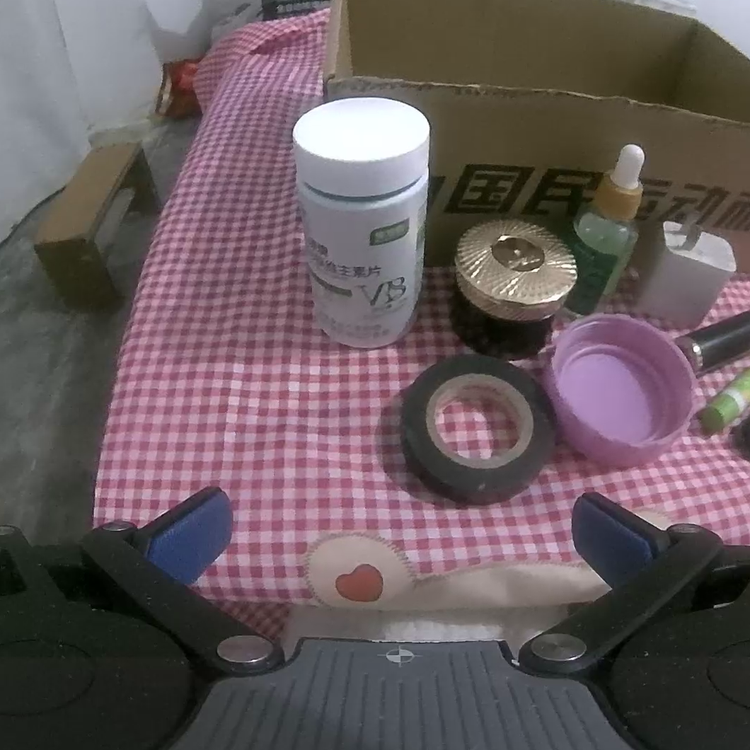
After spinning the image a half circle, would the gold tin @ <516, 269> lie left or right of centre? Answer: left
Which way should the gripper drift, left or right, to steer clear of the cloth @ <233, 391>? Answer: right
Sliding the gold tin @ <516, 269> straight sideways out of the frame, which way is the shorter trip, left or right? Answer: right
Should a person facing the camera turn left to look at the cloth @ <233, 391>? Answer: no
